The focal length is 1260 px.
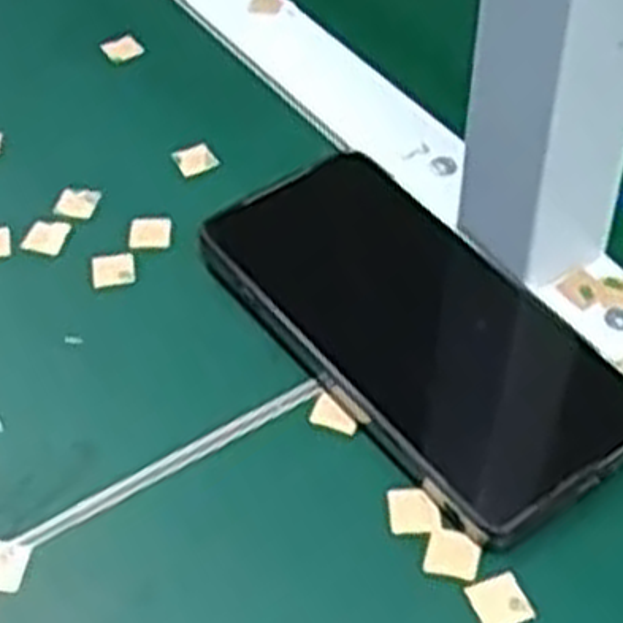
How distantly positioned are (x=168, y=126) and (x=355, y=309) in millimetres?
120

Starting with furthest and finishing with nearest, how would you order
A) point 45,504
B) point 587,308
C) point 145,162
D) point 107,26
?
point 107,26 > point 145,162 > point 587,308 > point 45,504

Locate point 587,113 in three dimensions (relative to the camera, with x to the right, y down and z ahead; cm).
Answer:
(8.9, -6.4, 40.6)

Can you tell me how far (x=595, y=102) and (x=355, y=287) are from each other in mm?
117

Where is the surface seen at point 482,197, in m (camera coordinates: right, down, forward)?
(0.061, -0.041, 0.448)

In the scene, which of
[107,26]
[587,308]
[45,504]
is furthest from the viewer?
[107,26]

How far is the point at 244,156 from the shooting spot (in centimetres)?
50.6

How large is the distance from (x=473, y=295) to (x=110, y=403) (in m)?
0.15

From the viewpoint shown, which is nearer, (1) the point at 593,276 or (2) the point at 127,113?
(1) the point at 593,276

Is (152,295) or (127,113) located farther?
(127,113)

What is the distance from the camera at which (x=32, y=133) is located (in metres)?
0.53

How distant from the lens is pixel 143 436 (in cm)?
41.7

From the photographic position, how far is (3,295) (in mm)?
464

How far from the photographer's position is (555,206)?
0.43 m

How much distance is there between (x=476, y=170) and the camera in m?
0.45

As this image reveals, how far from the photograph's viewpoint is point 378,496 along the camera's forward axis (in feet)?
1.32

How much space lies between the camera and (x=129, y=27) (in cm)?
57.2

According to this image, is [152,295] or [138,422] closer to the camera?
[138,422]

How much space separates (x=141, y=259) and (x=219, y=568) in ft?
0.46

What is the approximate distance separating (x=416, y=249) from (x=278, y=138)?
2.81 inches

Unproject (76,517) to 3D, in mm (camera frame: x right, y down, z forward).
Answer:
(-73, 64, 399)

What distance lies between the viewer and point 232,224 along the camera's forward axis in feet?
1.53

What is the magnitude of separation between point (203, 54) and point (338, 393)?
0.605ft
